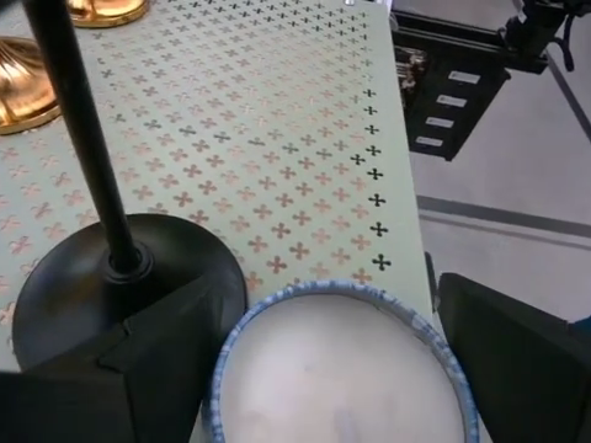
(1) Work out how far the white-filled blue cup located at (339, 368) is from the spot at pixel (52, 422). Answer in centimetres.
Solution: approx. 6.4 centimetres
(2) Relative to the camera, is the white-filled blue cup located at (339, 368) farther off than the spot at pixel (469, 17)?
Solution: no
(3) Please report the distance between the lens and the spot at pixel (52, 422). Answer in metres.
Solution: approx. 0.044 metres
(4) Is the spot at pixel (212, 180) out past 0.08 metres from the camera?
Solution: yes
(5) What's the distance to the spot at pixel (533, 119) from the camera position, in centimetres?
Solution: approx. 221.6 centimetres
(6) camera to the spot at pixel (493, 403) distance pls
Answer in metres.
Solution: approx. 0.082 metres
